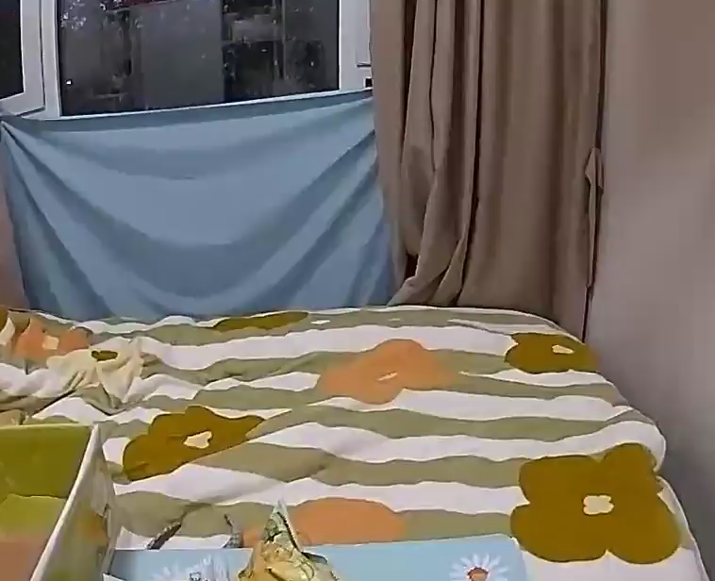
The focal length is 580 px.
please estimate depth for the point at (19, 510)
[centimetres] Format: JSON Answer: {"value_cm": 51.0}
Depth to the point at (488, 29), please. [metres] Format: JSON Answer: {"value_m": 1.343}
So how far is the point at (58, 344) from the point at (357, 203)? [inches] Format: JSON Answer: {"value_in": 35.7}
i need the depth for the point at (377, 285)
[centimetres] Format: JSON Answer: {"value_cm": 177.4}
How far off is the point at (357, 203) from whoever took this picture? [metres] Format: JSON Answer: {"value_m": 1.691}
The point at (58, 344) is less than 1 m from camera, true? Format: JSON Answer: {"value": false}
